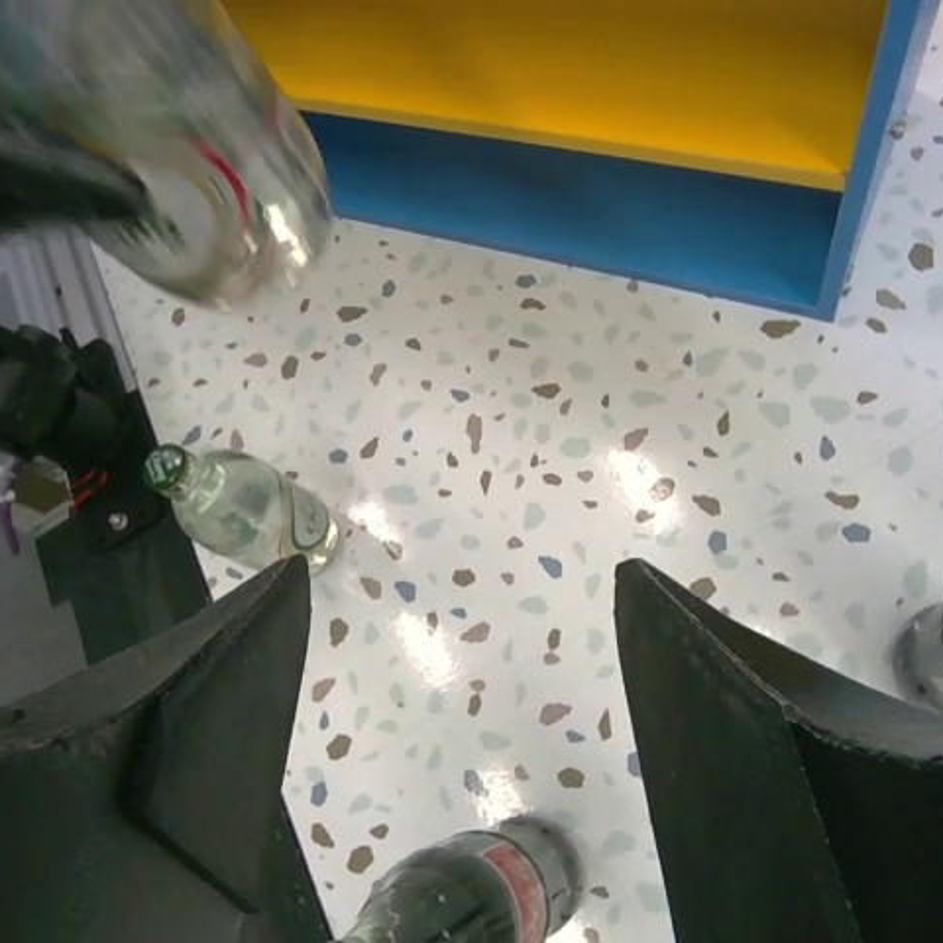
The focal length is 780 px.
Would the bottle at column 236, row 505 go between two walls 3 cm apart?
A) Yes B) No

B

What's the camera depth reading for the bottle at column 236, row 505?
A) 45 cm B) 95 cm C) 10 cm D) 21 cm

A

